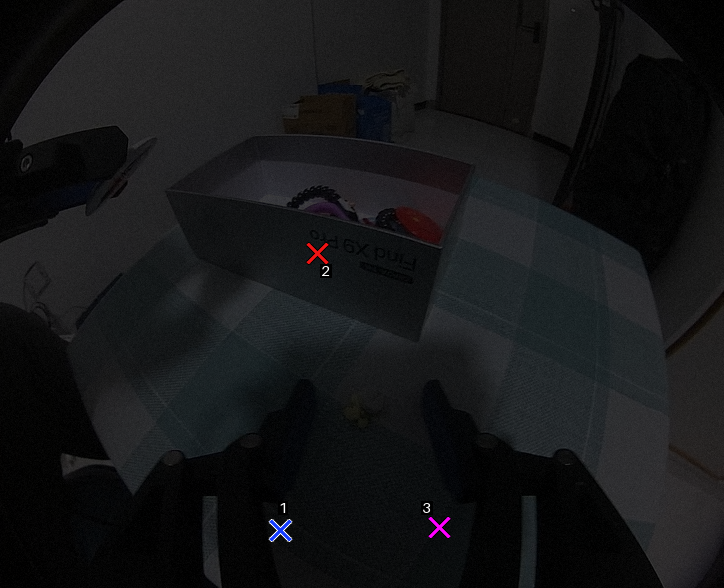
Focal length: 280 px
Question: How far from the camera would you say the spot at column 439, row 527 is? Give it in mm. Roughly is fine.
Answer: I'd estimate 88 mm.

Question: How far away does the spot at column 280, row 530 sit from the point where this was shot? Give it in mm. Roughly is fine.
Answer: Looks like 86 mm.

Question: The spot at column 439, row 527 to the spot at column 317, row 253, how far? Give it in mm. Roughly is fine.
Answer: ~132 mm

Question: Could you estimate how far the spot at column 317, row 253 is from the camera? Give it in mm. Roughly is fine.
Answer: I'd say 123 mm.

